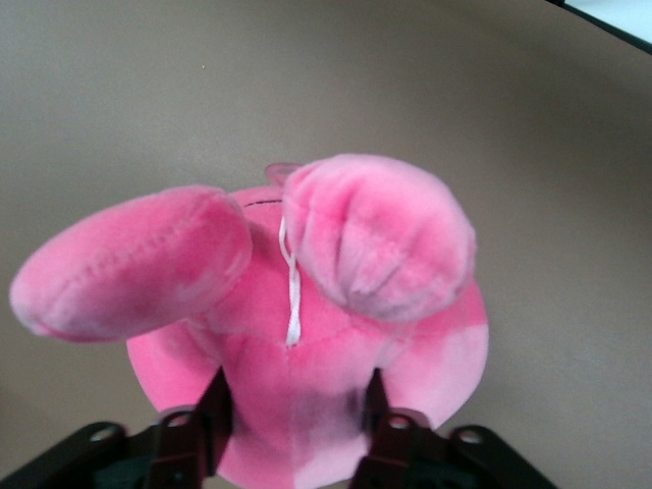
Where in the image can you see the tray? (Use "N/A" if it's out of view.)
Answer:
N/A
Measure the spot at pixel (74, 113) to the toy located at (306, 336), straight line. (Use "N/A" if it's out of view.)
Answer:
271 mm.
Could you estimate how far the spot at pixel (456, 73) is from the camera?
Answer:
286 mm.
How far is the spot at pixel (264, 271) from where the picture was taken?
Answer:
157 mm.
